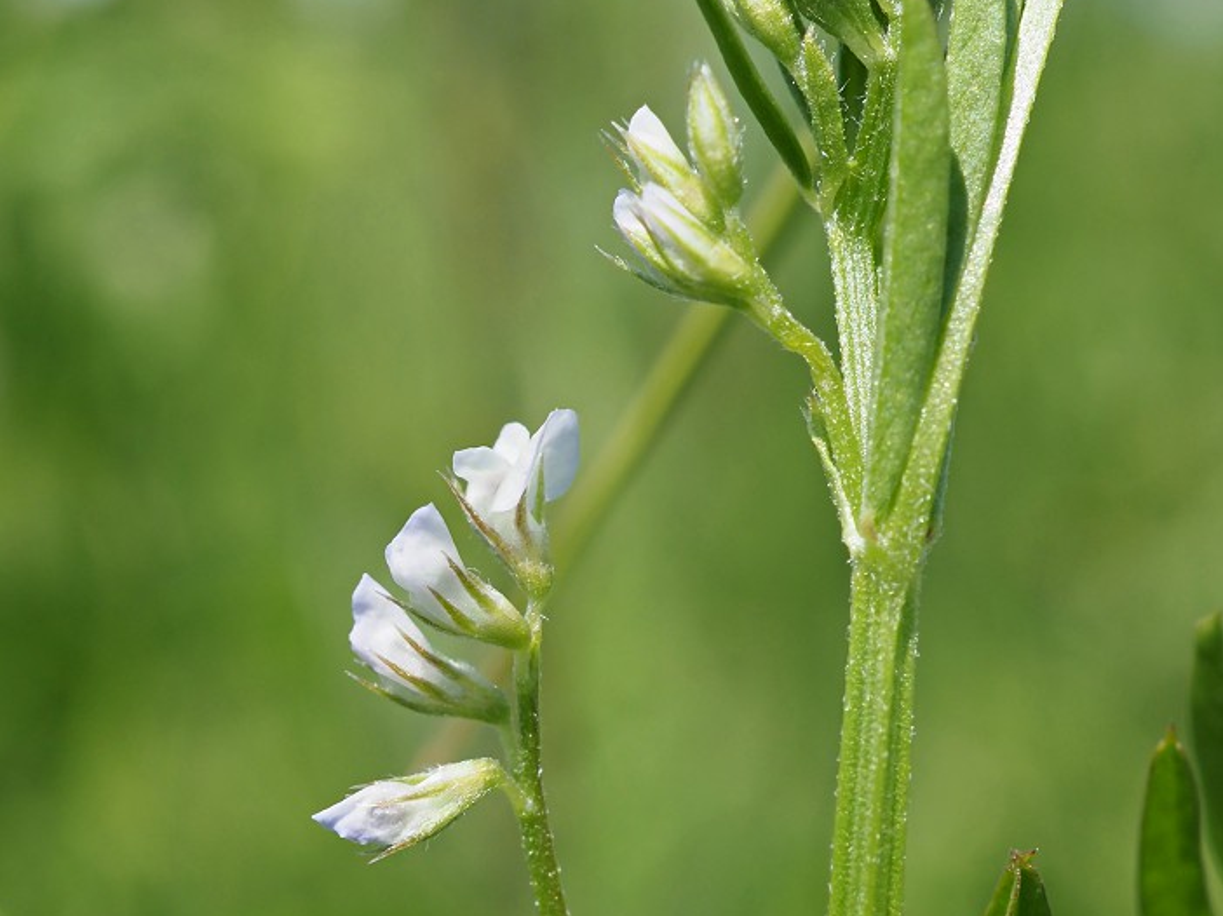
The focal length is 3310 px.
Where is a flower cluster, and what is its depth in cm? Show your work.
Location: (453, 612)
Endpoints: (373, 852), (553, 410)
Size in the image = sqrt((553 - 373)^2 + (852 - 410)^2) = 477 px
True size: about 1.2 cm
Distance = focal length * true size / size in the image = 3310 * 1.2 / 477 = 8.3 cm
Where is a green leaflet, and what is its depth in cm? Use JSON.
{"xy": [908, 248], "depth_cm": 7.5}
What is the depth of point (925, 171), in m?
0.074
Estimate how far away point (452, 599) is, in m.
0.086
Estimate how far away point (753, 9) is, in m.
0.080
